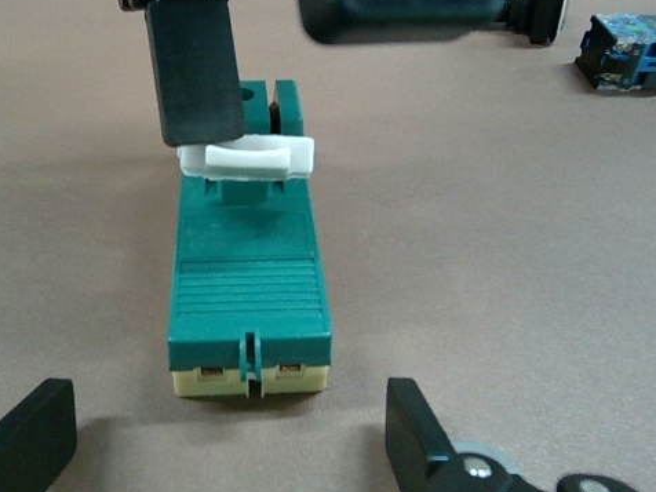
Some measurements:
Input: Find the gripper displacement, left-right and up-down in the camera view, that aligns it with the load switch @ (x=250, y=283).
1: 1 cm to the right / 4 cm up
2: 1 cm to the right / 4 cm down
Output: 1
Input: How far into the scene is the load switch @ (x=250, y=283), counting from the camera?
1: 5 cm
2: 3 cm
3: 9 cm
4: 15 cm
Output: 4
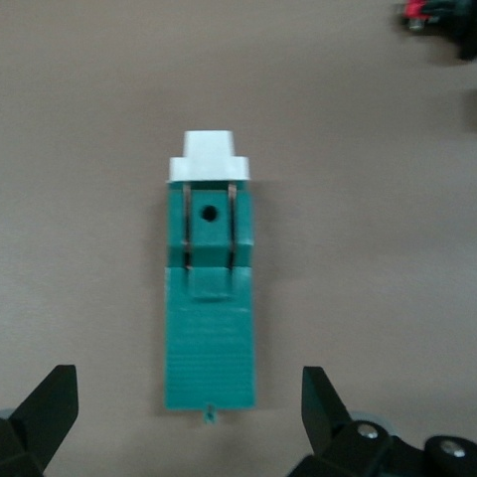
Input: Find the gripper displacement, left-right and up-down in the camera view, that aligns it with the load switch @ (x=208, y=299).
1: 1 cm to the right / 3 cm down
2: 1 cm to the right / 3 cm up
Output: 2
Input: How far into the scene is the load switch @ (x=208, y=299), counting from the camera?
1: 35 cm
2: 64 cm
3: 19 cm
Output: 3
